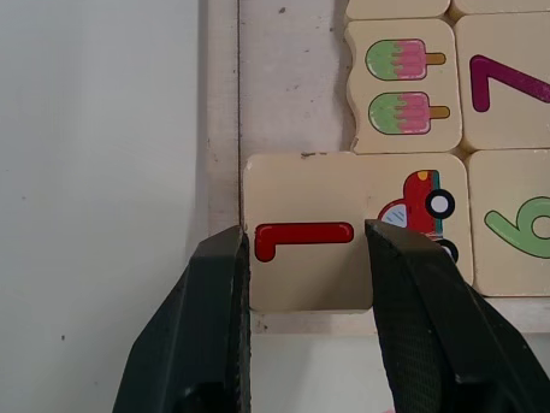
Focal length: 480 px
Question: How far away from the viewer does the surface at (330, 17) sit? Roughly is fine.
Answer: 12cm.

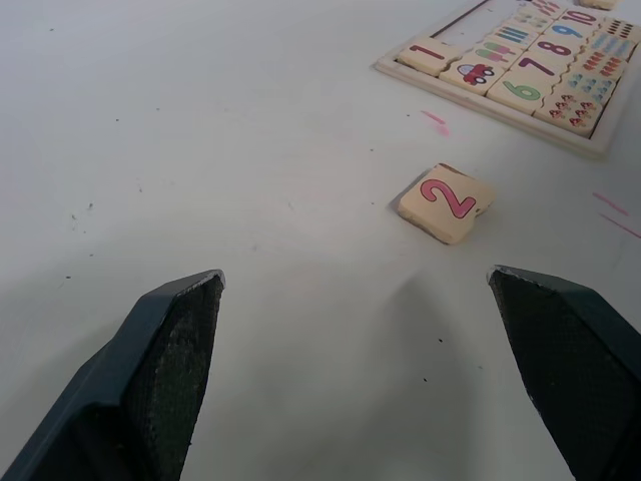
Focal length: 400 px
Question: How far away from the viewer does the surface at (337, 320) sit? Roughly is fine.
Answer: 12cm.

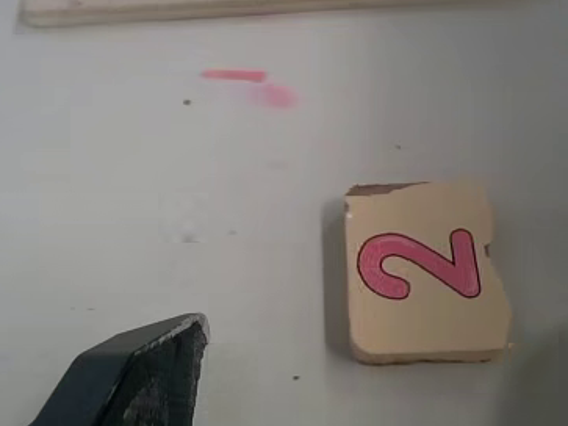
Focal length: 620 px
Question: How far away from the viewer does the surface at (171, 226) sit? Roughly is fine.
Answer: 12cm.

